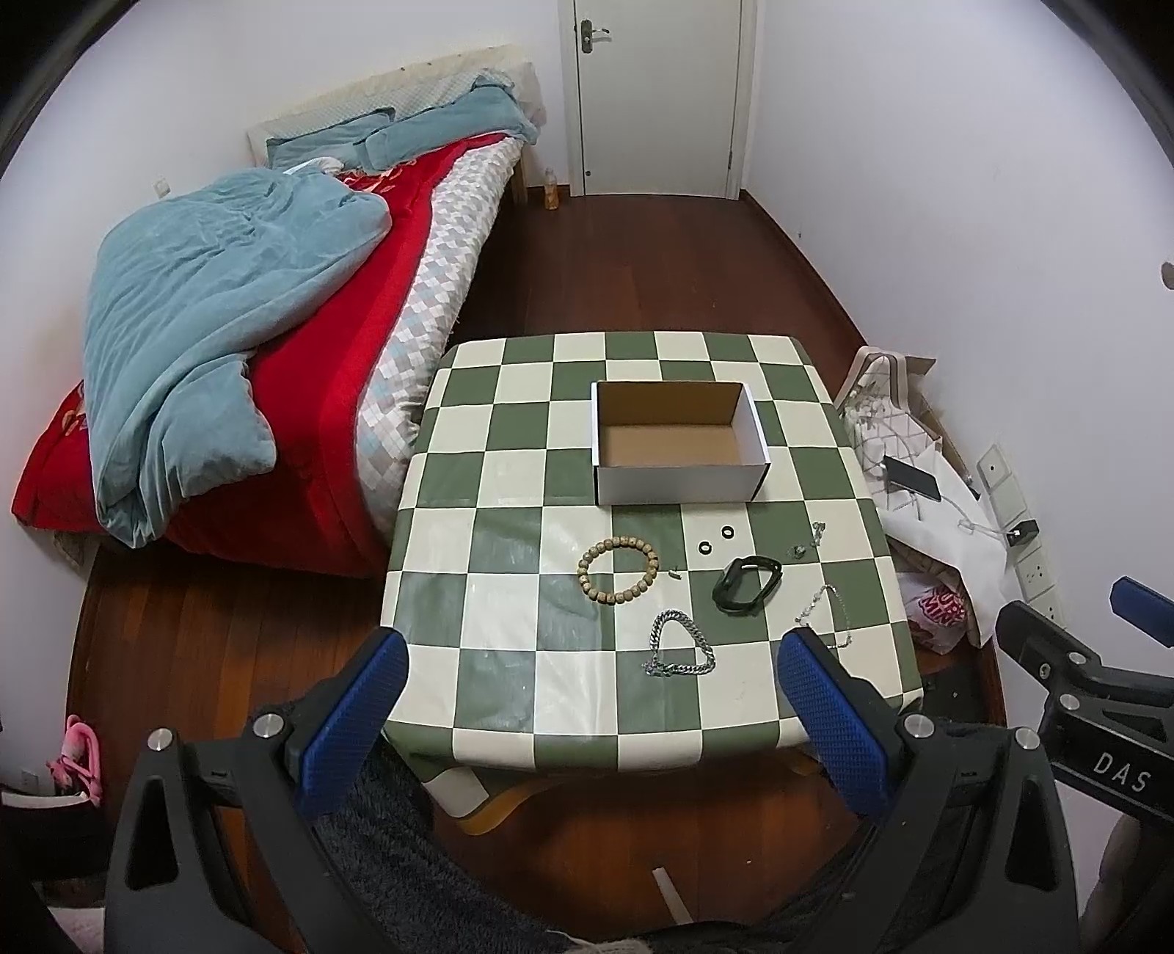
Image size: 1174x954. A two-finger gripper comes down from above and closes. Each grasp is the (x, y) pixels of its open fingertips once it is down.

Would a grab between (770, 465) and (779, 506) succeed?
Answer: No

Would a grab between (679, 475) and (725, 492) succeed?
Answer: No

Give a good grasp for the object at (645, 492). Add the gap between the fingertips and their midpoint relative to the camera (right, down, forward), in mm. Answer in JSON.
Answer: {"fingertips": [[726, 429], [767, 431]], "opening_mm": 48, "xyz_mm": [175, -75, 481]}

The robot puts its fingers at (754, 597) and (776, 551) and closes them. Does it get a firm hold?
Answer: No

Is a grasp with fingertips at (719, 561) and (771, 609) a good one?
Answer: Yes

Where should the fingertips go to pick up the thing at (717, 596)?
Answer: [[723, 561], [771, 606]]

